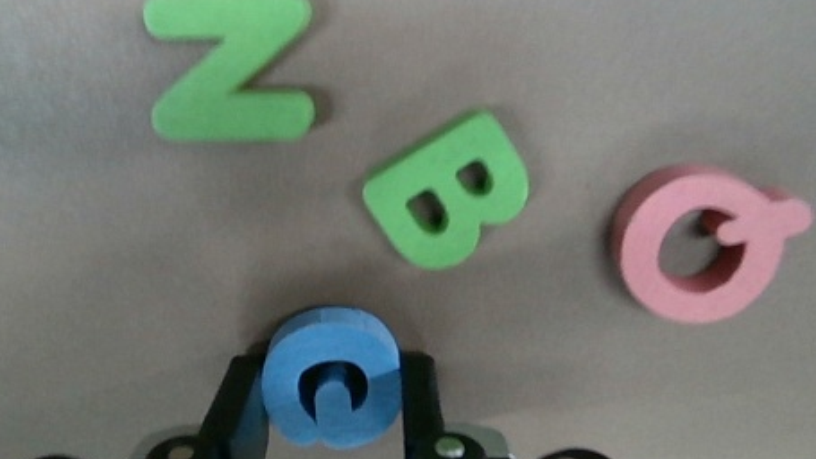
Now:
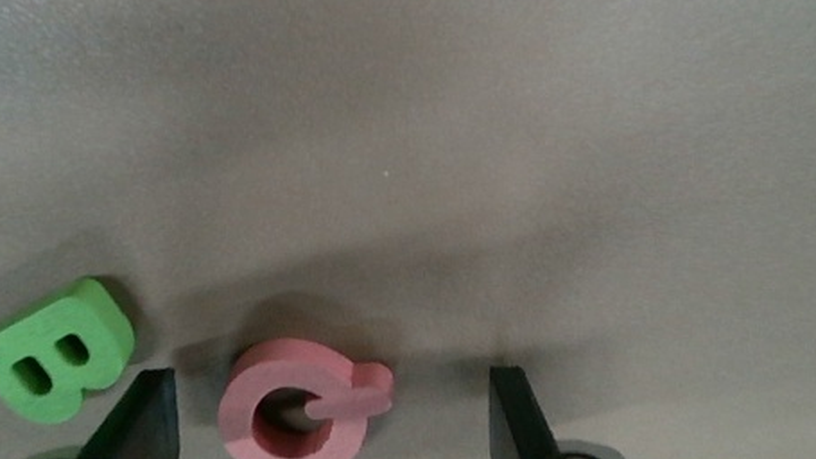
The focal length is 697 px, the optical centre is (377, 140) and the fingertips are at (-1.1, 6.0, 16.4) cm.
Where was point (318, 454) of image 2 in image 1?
[727, 285]
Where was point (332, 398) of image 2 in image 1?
[750, 217]
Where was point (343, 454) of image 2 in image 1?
[755, 284]
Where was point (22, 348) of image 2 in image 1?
[420, 180]
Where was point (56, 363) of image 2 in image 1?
[455, 195]
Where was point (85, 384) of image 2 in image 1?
[484, 218]
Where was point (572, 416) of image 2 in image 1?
out of view
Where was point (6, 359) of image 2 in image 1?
[401, 194]
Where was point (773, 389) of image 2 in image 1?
out of view
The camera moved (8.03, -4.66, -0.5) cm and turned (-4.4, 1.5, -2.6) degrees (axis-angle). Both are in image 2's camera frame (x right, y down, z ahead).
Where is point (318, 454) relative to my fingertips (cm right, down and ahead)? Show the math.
Same point in image 1: (727, 285)
Lens distortion: small
With the camera's turn undone = (727, 285) rotated by (4.4, -1.5, 2.6) degrees = (694, 243)
Disparity in x = 694 - 318 = 376 px
Pixels from centre = 694 - 377 = 317 px
Depth = (focal length * move right - pixels from centre * move ahead) / disparity = (697 * 8.03 - 317 * (-0.5)) / 376 = (5596.91 - (-158.5)) / 376 = 5755.41 / 376 = 15.3 cm
Right of the camera = (x - centre x) * depth / focal length = (318 - 377) * 15.3 / 697 = -1.3 cm
Down from the camera = (y - centre y) * depth / focal length = (454 - 140) * 15.3 / 697 = 6.9 cm
Offset = (right, down, depth) - fingertips = (-1.3, 6.9, 15.3) - (-1.1, 6.0, 16.4) = (-0.2, 0.9, -1.1) cm
Between the fingers? yes
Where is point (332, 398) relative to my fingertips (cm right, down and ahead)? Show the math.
Same point in image 1: (750, 217)
Lens distortion: small
With the camera's turn undone = (750, 217) rotated by (4.4, -1.5, 2.6) degrees = (722, 179)
Disparity in x = 722 - 332 = 390 px
Pixels from centre = 722 - 377 = 345 px
Depth = (focal length * move right - pixels from centre * move ahead) / disparity = (697 * 8.03 - 345 * (-0.5)) / 390 = (5596.91 - (-172.5)) / 390 = 5769.41 / 390 = 14.8 cm
Right of the camera = (x - centre x) * depth / focal length = (332 - 377) * 14.8 / 697 = -1.0 cm
Down from the camera = (y - centre y) * depth / focal length = (398 - 140) * 14.8 / 697 = 5.5 cm
Offset = (right, down, depth) - fingertips = (-1.0, 5.5, 14.8) - (-1.1, 6.0, 16.4) = (0.1, -0.5, -1.6) cm
Between the fingers? yes
